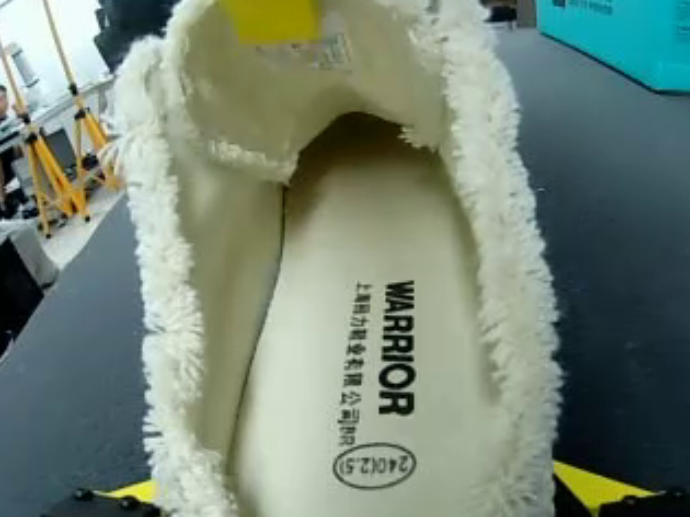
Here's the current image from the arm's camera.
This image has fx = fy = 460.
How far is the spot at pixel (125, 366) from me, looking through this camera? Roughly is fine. 17 cm
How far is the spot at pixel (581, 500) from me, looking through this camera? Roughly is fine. 7 cm
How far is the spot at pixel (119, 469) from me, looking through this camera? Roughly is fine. 13 cm
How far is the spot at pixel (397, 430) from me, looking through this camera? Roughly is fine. 9 cm
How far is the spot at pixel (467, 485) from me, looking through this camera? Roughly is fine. 8 cm
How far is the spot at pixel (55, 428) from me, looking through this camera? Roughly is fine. 15 cm
